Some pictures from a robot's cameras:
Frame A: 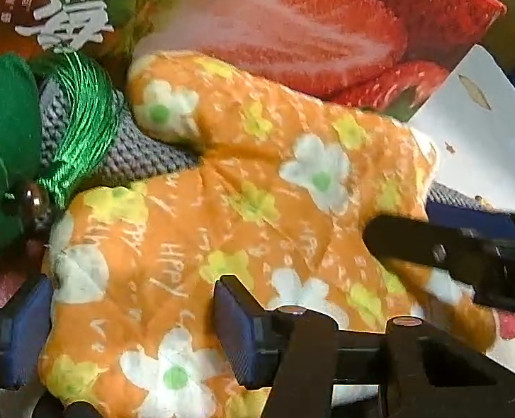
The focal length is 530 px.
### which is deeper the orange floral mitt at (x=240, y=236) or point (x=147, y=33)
point (x=147, y=33)

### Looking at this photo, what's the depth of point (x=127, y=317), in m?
0.148m

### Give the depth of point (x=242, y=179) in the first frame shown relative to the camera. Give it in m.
0.196m

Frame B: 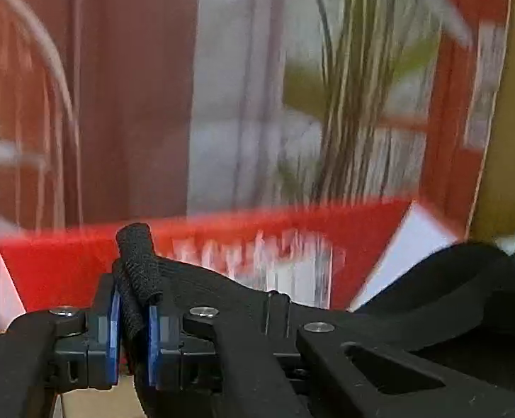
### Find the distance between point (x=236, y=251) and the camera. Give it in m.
0.356m

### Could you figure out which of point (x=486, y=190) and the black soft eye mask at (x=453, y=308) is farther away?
point (x=486, y=190)

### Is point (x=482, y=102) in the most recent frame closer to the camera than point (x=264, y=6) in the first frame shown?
no

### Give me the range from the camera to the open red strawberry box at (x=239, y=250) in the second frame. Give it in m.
0.357m

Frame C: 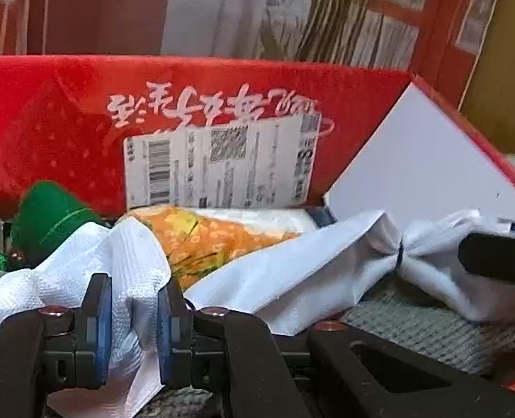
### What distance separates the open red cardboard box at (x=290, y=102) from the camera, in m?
0.332m

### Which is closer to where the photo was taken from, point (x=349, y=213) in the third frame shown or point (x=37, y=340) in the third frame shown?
point (x=37, y=340) in the third frame shown

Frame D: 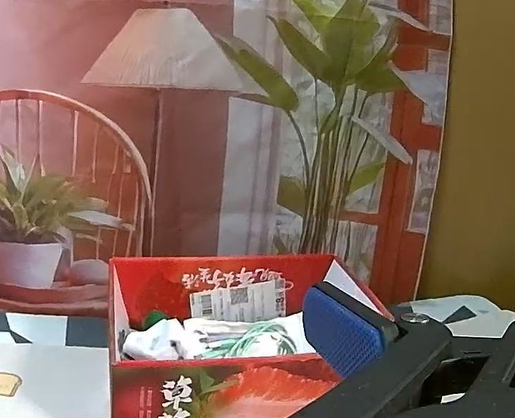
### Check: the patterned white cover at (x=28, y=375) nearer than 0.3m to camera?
no

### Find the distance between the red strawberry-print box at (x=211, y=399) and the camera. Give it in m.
0.484m

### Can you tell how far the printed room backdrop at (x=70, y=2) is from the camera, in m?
0.694m

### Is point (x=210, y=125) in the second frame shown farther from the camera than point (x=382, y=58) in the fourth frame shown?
no

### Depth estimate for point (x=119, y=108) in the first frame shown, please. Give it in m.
0.198m

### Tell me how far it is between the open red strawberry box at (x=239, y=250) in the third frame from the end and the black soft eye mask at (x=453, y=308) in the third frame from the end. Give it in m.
0.184m

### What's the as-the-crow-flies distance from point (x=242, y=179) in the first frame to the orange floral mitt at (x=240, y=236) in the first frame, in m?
0.025m

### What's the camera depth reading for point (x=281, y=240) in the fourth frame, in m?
0.906m

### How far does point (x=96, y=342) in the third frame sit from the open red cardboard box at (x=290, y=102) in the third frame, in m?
0.259m

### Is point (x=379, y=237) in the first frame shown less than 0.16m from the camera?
no

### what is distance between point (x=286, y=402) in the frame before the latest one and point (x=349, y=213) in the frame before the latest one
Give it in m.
0.310m

